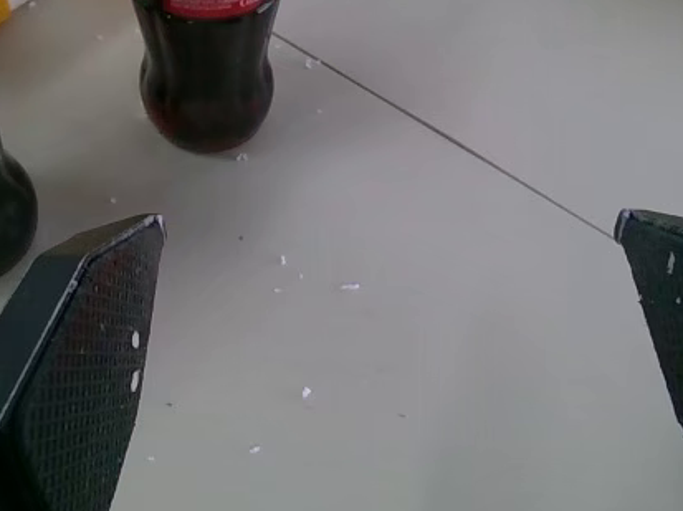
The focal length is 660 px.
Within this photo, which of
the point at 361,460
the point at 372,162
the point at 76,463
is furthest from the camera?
the point at 372,162

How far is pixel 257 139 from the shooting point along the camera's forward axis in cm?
28.5

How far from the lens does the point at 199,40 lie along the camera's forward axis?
0.705 ft

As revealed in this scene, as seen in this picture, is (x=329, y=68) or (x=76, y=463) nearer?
(x=76, y=463)

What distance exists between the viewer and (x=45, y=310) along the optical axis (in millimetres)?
67

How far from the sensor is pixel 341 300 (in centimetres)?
25.4

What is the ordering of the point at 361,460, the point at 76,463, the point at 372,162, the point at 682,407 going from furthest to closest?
the point at 372,162 → the point at 361,460 → the point at 682,407 → the point at 76,463

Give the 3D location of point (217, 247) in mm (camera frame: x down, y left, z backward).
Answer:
(-3, 49, -256)

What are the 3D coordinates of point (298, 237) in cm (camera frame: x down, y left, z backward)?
(-0.8, 1.8, -26.5)

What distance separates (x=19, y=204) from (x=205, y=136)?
0.077 metres

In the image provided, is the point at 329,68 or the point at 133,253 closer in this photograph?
the point at 133,253

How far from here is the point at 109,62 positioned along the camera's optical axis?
0.961ft

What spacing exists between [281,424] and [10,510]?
0.170 m

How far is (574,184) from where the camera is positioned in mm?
303

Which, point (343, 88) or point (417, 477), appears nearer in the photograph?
point (417, 477)

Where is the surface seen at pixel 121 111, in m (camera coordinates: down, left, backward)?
(-0.064, 0.098, -0.280)

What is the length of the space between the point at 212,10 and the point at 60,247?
147mm

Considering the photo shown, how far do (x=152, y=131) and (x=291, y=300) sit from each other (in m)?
0.099

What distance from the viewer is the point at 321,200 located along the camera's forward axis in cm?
27.5

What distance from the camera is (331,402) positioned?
0.769 feet

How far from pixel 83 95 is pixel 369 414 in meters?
0.185

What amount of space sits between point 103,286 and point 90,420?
1.5 centimetres

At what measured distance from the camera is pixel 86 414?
0.070 m
